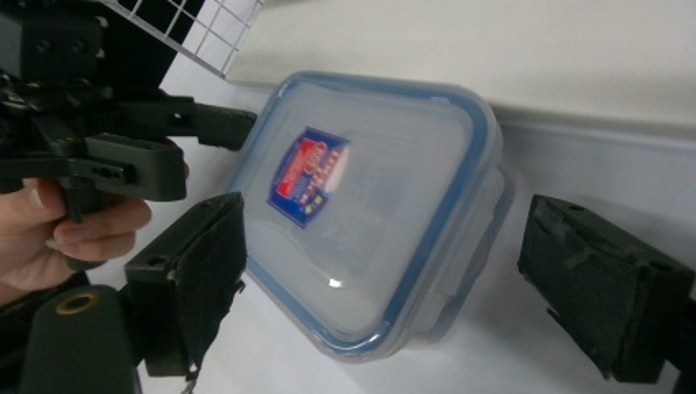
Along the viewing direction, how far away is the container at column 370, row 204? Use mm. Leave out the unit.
116
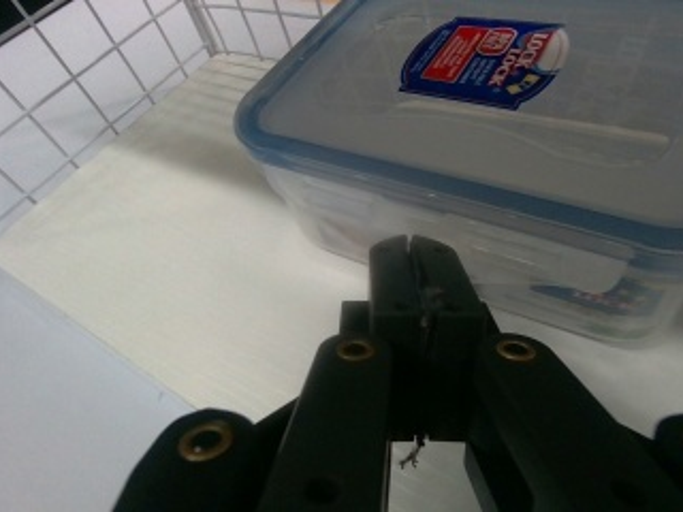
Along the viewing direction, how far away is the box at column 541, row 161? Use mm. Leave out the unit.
93
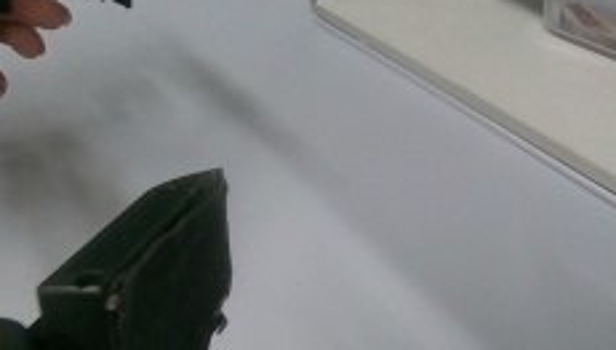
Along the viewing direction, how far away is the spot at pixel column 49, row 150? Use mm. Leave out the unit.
336
